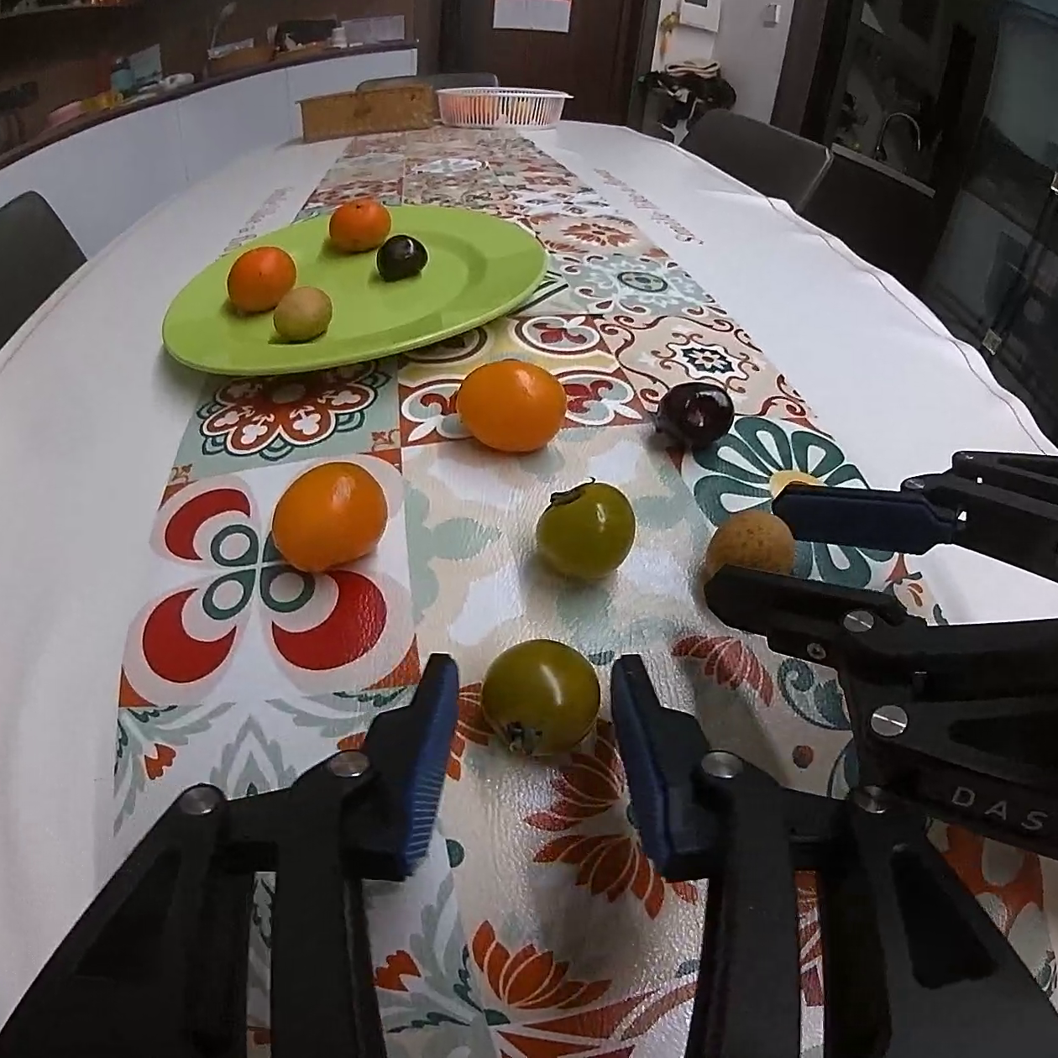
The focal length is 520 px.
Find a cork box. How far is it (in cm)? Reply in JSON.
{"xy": [364, 112], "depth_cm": 67.5}
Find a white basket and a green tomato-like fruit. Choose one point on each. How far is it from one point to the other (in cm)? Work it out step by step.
White basket: pixel (503, 106), depth ≈ 68.9 cm
Green tomato-like fruit: pixel (541, 698), depth ≈ 10.8 cm
Gap in the image plane ≈ 81.3 cm
Depth gap = 68.9 − 10.8 = 58.1 cm
Distance = √(gap in the image plane² + depth gap²) = √(81.3² + 58.1²) = 99.9 cm
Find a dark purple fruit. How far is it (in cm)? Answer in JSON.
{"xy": [696, 414], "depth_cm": 17.9}
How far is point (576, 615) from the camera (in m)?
0.15
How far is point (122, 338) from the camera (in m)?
0.24
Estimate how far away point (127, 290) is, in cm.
29.3
